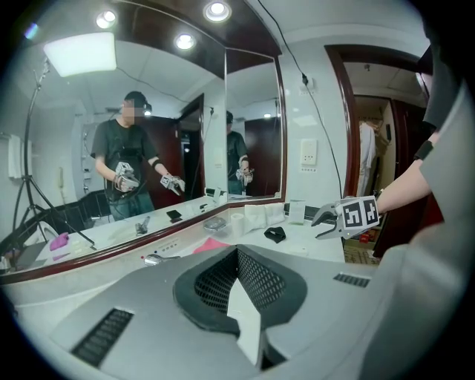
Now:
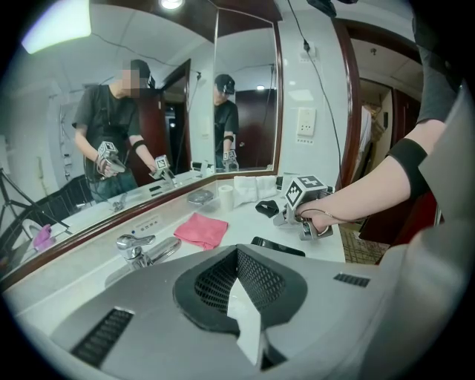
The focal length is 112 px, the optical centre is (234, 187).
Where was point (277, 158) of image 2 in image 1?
[283, 186]
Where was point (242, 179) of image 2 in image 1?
[252, 207]
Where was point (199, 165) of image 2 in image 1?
[212, 191]
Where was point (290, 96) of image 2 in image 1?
[293, 126]
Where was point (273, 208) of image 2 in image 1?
[280, 234]
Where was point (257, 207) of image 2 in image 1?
[265, 233]
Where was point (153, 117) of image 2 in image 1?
[169, 145]
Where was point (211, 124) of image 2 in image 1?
[224, 154]
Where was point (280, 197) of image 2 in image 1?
[287, 222]
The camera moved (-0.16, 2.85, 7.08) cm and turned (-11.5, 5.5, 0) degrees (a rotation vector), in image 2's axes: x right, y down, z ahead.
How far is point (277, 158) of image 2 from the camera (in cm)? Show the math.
Same point in image 1: (283, 186)
Lens distortion: small
With the camera's turn undone = (283, 186) rotated by (11.5, -5.5, 0) degrees = (272, 164)
Parallax in y = 164 − 158 = 6 px, too small to triangulate
Estimated depth ≈ 63.4 cm
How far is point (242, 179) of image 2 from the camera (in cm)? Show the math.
Same point in image 1: (252, 207)
Lens distortion: small
With the camera's turn undone = (252, 207) rotated by (11.5, -5.5, 0) degrees = (241, 184)
Parallax in y = 184 − 179 = 5 px, too small to triangulate
Estimated depth ≈ 55.7 cm
